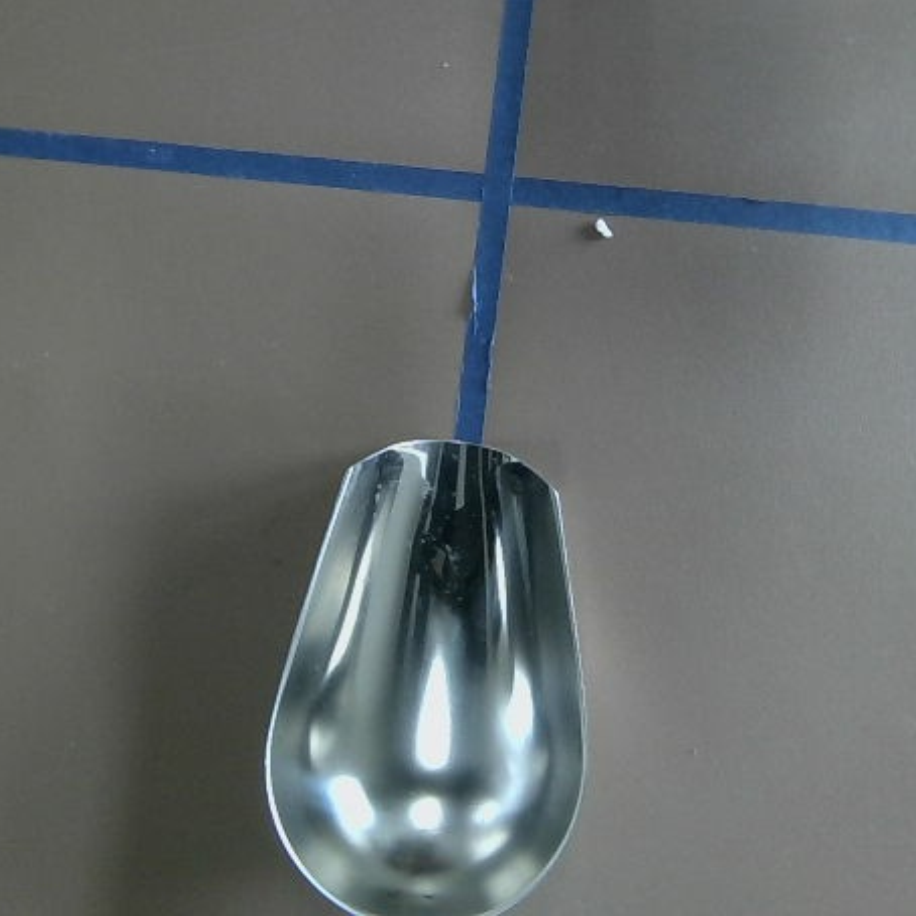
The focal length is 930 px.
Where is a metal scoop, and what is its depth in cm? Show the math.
Pixel: (426, 759)
Edge pixels: (283, 677), (580, 677)
Apparent size = 580 - 283 = 297 px
Physical size ≈ 9.5 cm
Distance = focal length * physical size / apparent size = 930 * 9.5 / 297 = 29.7 cm
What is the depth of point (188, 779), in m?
0.327
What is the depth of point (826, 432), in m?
0.318
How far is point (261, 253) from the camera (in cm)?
32.9
